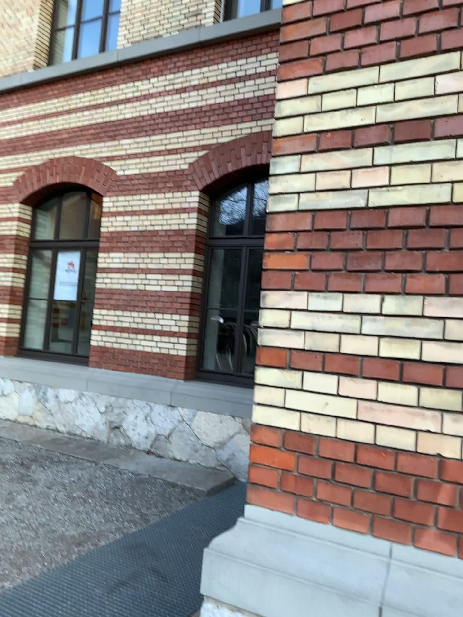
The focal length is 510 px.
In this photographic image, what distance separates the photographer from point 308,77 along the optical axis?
6.08ft

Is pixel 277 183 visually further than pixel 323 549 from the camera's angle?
Yes

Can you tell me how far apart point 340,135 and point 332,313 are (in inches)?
24.6

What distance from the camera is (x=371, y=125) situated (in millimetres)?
1731

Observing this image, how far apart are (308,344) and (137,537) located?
2.88m

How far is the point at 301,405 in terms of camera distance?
1765 mm

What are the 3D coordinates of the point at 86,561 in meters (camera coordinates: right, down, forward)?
(-0.98, 1.76, 3.47)

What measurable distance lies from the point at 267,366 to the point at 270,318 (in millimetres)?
174

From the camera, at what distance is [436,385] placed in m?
1.56

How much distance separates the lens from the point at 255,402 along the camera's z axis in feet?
6.16

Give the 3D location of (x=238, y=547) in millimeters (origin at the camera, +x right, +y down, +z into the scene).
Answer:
(28, 841, 1751)

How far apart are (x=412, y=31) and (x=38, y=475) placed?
16.0 ft

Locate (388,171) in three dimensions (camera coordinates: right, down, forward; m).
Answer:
(0.52, -0.43, 1.69)

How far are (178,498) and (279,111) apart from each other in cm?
377

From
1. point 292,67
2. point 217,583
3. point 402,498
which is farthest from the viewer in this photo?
point 292,67

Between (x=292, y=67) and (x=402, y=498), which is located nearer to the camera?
(x=402, y=498)

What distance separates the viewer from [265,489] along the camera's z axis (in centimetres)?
180

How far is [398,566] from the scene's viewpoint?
1553 mm

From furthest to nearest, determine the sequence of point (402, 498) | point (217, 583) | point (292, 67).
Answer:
point (292, 67) > point (217, 583) > point (402, 498)

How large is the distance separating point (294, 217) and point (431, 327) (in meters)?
0.61

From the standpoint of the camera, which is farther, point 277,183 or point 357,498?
point 277,183

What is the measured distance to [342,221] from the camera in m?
1.76

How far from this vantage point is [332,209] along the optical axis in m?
1.77
